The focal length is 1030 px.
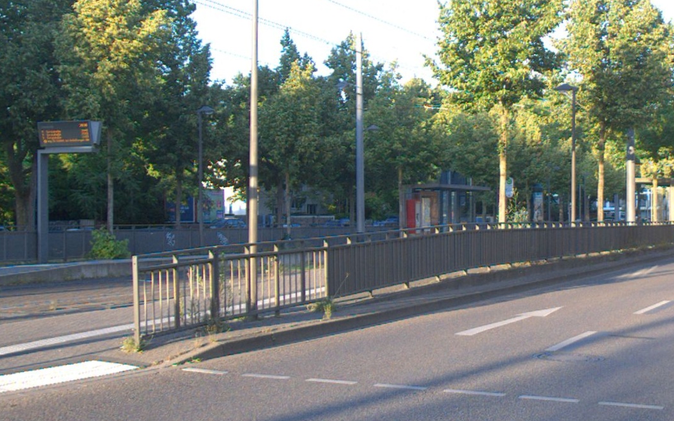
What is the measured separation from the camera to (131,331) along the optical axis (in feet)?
41.3

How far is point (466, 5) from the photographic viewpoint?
23.3 meters

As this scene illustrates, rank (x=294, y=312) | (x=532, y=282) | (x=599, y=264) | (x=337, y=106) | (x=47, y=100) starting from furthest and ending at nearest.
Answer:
1. (x=337, y=106)
2. (x=47, y=100)
3. (x=599, y=264)
4. (x=532, y=282)
5. (x=294, y=312)

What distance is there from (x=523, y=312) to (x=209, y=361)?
22.6 ft

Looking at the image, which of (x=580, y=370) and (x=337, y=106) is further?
(x=337, y=106)

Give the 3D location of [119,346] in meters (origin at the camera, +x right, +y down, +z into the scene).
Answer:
(-2.36, 1.41, 11.39)

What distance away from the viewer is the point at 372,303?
15.7 metres

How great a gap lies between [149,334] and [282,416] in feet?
11.6

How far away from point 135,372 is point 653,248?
30257 millimetres

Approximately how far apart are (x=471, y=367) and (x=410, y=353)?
1.15 m

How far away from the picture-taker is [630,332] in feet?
44.4

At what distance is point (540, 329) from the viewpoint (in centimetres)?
1386

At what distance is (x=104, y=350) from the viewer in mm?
11285

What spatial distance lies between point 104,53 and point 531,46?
12017mm

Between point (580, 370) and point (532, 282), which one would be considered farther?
point (532, 282)

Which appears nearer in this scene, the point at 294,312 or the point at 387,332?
the point at 387,332

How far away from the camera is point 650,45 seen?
105 ft

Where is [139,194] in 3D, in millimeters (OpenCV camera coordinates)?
(-14811, -1159, 78482)

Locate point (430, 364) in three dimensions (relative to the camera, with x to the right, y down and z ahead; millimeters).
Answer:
(991, 1545, 10827)

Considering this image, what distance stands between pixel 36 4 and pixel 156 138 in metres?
12.0

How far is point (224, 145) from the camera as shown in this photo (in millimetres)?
52751

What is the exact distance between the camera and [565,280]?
23.8 m

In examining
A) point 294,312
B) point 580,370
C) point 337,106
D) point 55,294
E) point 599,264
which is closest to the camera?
point 580,370
